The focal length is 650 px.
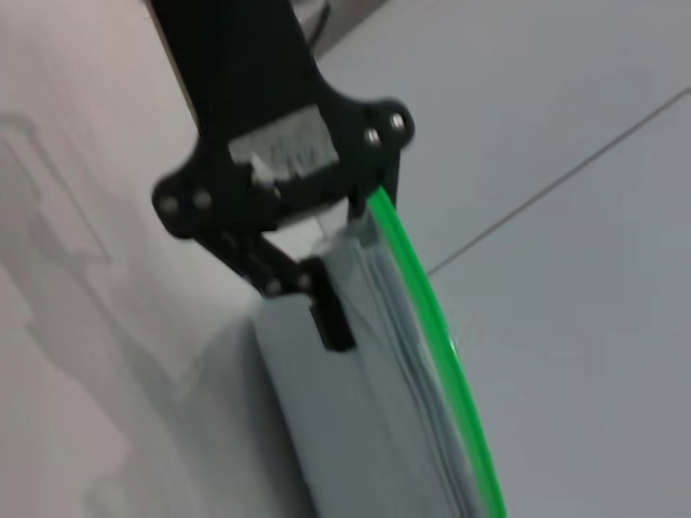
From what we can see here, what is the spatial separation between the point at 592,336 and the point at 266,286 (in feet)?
1.167

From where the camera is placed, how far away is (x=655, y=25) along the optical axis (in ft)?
1.858

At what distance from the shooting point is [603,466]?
0.446 metres

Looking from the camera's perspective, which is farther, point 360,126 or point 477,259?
point 477,259

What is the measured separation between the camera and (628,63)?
1.849ft

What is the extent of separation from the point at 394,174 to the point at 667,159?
390 mm

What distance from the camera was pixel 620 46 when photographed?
1.892ft

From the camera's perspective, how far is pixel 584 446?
1.502 ft

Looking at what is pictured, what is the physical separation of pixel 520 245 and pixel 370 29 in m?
0.368

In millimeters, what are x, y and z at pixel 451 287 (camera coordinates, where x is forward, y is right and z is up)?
(568, 86, -24)

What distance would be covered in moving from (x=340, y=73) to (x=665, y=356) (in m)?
0.487

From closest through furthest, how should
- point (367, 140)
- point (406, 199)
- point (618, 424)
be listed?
point (367, 140)
point (618, 424)
point (406, 199)

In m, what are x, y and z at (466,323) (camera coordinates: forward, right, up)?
(0.547, 0.095, -0.052)

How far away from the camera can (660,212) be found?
1.638 feet

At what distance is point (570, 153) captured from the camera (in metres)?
0.557

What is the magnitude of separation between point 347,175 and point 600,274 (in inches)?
14.66

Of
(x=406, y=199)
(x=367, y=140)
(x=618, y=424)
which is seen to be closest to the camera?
(x=367, y=140)

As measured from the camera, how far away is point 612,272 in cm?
50.1

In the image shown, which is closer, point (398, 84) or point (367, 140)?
point (367, 140)

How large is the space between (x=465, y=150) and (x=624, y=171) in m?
0.149

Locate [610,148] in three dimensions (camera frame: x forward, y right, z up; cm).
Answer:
(53.9, 21.1, 9.2)

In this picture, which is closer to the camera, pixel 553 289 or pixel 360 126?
pixel 360 126

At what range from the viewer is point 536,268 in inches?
21.07
